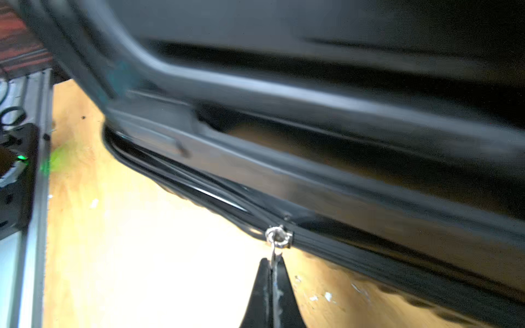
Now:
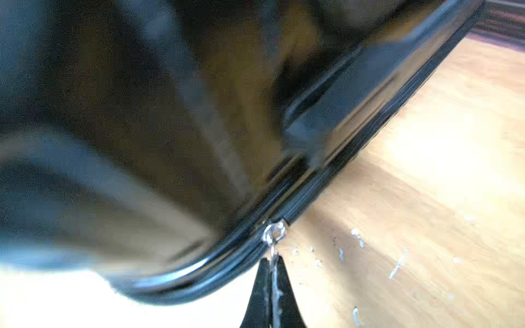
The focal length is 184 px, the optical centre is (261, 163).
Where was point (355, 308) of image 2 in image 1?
out of view
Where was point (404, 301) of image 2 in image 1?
out of view
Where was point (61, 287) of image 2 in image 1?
[126, 304]
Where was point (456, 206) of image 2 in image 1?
out of view
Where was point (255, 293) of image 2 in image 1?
on the gripper
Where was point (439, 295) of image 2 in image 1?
out of view
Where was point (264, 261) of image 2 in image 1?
on the gripper
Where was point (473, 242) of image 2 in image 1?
out of view
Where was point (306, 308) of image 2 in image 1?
out of view
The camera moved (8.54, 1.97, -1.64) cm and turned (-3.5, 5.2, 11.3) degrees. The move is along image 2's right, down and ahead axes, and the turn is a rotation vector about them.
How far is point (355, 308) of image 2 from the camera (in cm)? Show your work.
In image 1: out of view, so can't triangulate
Depth by eye: about 15.4 cm
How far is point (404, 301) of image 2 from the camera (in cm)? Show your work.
In image 1: out of view, so can't triangulate
Depth by eye: about 15.3 cm
